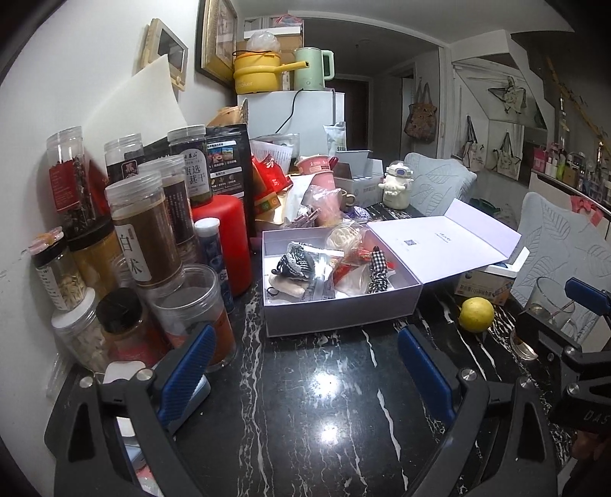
### Length of the straight line joining point [308, 136] and point [435, 162]?
a) 1.012 meters
b) 1.745 meters
c) 0.587 meters
c

### Measure how far point [485, 217] and point [288, 259] are from each other.
a) 0.625 meters
b) 0.294 meters
c) 0.429 meters
c

### Which is the far one, point [358, 347] or point [308, 136]?
a) point [308, 136]
b) point [358, 347]
a

### Please report the distance between the lens and point [485, 217].
a) 1.389 meters
b) 0.391 meters
c) 0.208 meters
d) 0.737 meters
b

### What distance separates point [485, 358] from the camera?
a) 0.240 meters
b) 0.375 meters
a

### Which one is less deep in the scene, point [435, 162] or point [288, 259]?
a) point [288, 259]
b) point [435, 162]
a

### please estimate depth for point [489, 364]
a) 0.228 meters
b) 0.126 meters
c) 0.415 meters
a

### how far apart point [485, 358] and point [358, 347]
a) 0.414 meters
b) 0.094 meters
c) 0.198 meters
d) 0.867 meters
c

